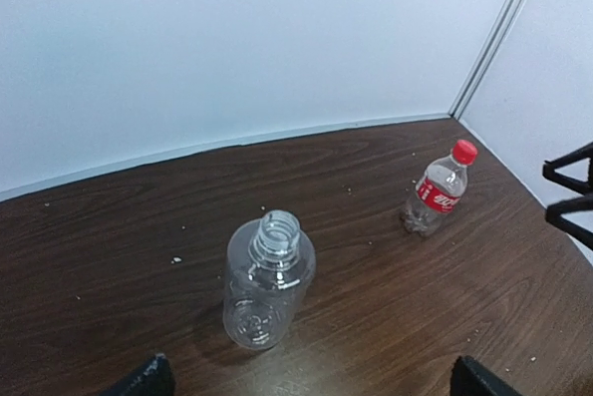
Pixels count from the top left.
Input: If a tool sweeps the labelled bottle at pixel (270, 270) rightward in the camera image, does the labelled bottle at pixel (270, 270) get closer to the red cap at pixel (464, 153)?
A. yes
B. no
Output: A.
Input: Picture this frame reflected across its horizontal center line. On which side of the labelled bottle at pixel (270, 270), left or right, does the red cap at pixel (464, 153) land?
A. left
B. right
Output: B.
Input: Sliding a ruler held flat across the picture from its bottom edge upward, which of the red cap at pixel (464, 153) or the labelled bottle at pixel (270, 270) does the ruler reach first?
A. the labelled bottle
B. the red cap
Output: A.
